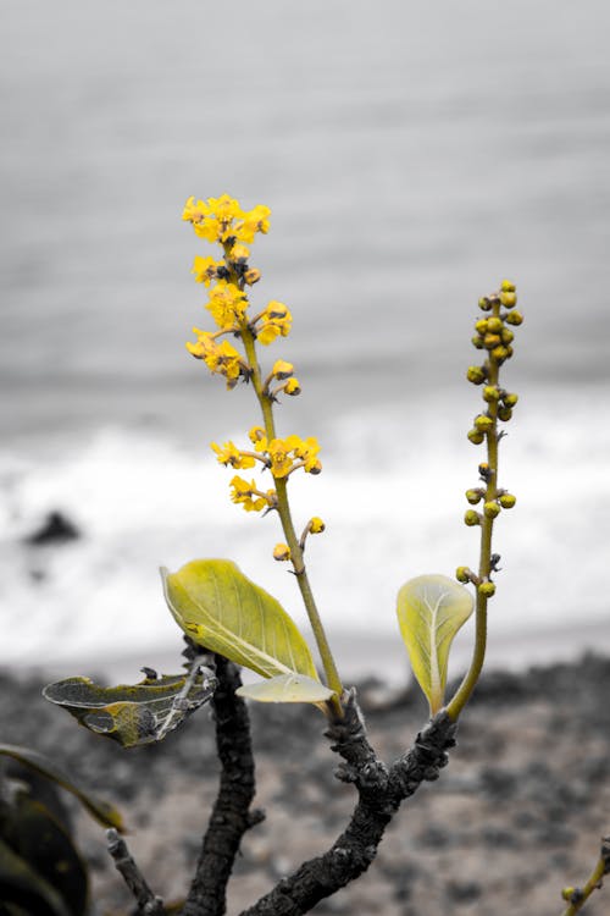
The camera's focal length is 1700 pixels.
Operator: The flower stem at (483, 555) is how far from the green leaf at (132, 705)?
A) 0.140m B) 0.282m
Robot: A)
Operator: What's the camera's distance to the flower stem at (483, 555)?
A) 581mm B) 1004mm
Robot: A)
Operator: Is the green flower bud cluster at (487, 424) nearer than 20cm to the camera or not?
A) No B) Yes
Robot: A)
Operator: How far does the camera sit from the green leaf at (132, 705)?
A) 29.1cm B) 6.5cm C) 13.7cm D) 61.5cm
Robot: D)
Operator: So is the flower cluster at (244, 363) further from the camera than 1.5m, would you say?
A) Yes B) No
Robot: B)
